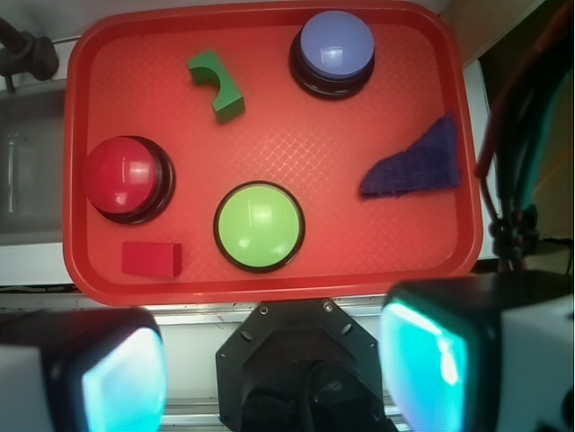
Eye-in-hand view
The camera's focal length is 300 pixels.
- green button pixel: <259, 224>
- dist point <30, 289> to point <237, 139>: 27.8 cm
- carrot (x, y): Carrot not visible
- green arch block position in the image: <218, 85>
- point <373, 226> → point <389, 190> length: 3.9 cm
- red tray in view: YES
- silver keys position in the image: Not found
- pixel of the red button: <125, 176>
